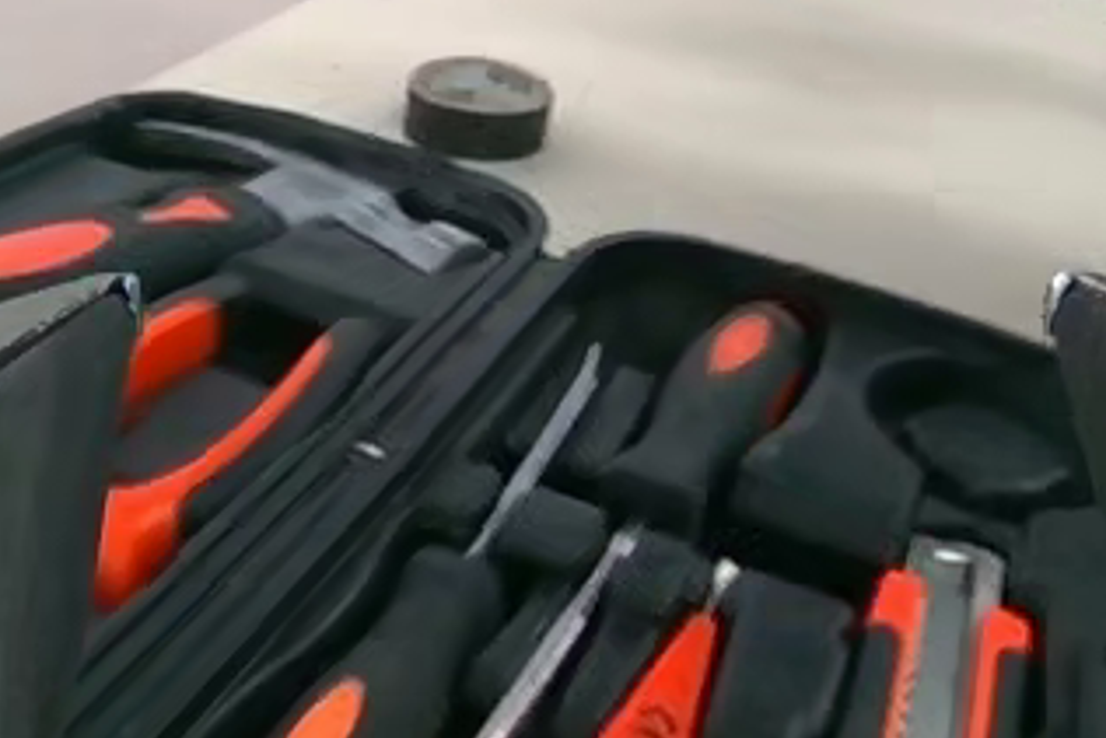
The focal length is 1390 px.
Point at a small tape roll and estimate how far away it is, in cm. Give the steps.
Position in the image: (474, 106)
Opposite edges: (407, 108), (551, 108)
Size in pixels = 551 − 407 = 144 px
Real size ≈ 4.9 cm
Depth = focal length × real size / size in pixels = 1390 × 4.9 / 144 = 47.3 cm
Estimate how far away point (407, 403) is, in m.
0.28
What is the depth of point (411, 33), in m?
0.56
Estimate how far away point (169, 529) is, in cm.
24.0
